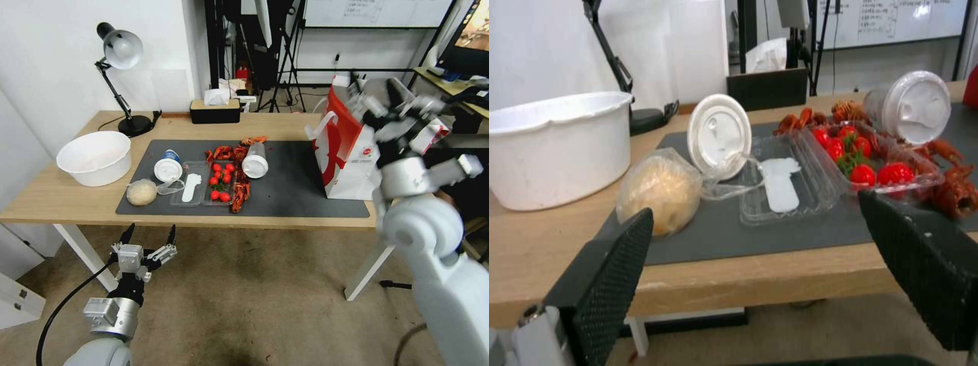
How far does the camera sit from the white lid at column 719, row 133? I need it in millimeters. A rough figure will do. -> 338 millimeters
Say the depth of point column 537, row 58. I need it in millimeters. A rough figure will do. -> 764 millimeters
What's the camera's distance to point column 705, row 25? I need it in millimeters. A rough figure will do. -> 700 millimeters
Order point column 821, row 312 and point column 915, row 293 by distance to the camera: which is closest? -> point column 915, row 293
